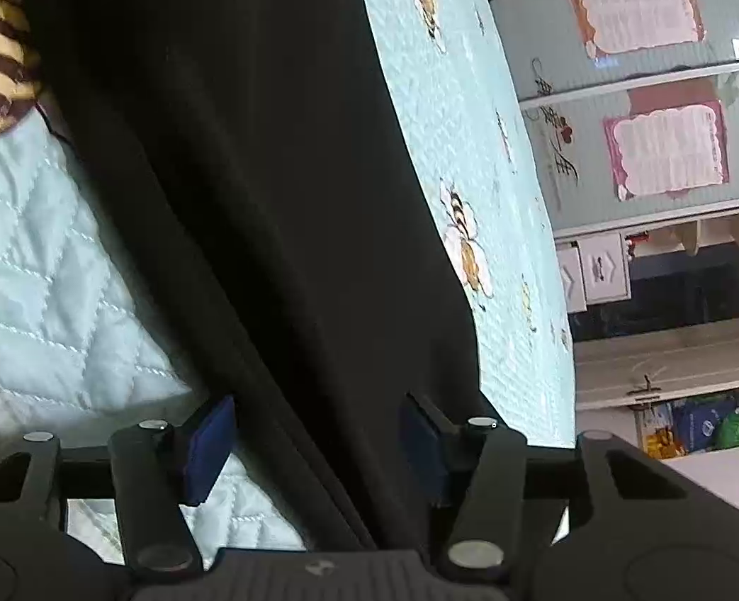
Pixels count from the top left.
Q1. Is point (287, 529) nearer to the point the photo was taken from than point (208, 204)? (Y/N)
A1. N

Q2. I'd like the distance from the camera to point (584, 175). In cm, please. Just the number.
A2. 252.9

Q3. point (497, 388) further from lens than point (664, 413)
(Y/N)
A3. N

